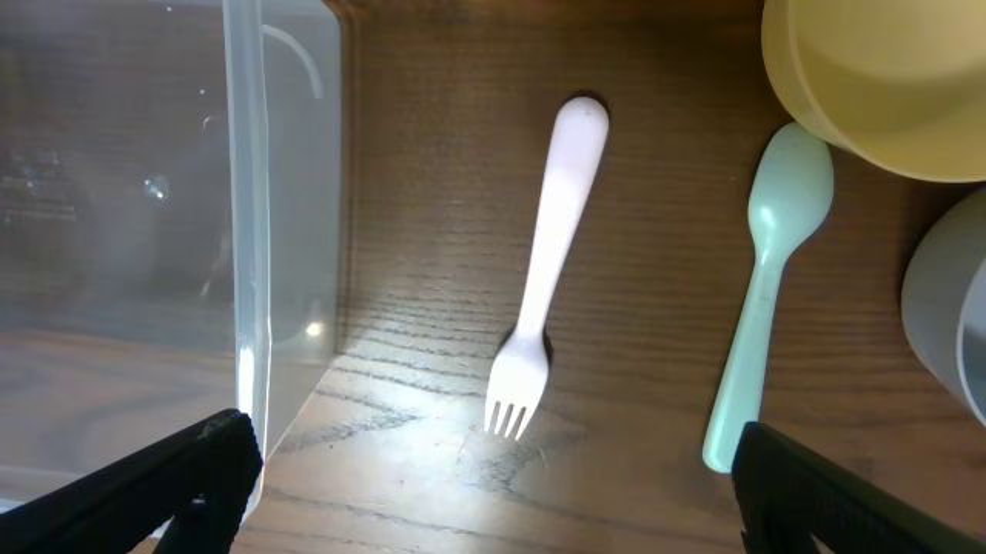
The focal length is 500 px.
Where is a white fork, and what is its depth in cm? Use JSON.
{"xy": [543, 263], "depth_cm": 21.8}
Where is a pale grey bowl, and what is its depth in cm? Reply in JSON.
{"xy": [952, 308], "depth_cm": 17.5}
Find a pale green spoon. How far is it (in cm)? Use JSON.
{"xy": [766, 293], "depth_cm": 21.5}
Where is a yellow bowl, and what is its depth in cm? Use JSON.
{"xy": [878, 77], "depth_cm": 19.6}
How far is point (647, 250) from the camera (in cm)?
21.7
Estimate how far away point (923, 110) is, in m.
0.196
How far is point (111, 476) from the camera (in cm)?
6.5
